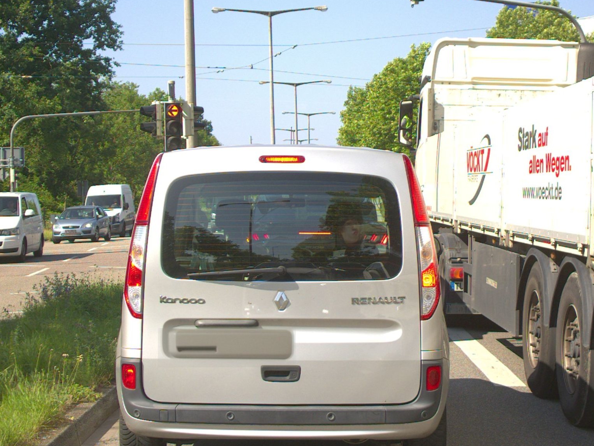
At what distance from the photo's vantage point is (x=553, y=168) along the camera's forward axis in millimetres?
9482

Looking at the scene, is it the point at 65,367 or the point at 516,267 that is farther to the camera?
the point at 516,267

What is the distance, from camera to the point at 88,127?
238 ft

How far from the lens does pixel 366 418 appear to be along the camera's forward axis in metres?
6.65

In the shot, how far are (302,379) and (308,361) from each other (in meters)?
0.11

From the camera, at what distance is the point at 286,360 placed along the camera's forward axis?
22.4ft

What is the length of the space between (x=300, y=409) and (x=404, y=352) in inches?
23.4

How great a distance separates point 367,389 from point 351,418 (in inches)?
7.4

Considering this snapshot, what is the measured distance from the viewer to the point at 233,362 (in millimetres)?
6717

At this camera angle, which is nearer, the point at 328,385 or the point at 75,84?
the point at 328,385

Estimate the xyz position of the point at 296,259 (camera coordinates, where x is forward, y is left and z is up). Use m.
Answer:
(7.35, 0.00, -0.20)

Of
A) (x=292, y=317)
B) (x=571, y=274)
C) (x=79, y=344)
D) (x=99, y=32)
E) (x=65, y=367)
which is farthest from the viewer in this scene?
(x=99, y=32)

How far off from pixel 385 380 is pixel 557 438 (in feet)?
7.47

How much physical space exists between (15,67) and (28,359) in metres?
62.2

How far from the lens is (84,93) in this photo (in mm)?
74853

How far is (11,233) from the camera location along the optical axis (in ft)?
115

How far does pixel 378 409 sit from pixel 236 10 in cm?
5532

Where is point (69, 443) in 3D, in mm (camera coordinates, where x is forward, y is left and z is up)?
(7610, 1295, -1250)

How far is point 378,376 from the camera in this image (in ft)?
21.8

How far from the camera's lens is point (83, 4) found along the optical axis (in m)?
74.6

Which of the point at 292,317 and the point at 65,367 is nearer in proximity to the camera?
the point at 292,317

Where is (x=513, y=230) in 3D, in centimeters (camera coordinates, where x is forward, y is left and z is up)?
(1121, -183, -7)

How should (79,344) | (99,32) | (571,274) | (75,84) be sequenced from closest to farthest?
(571,274) < (79,344) < (75,84) < (99,32)
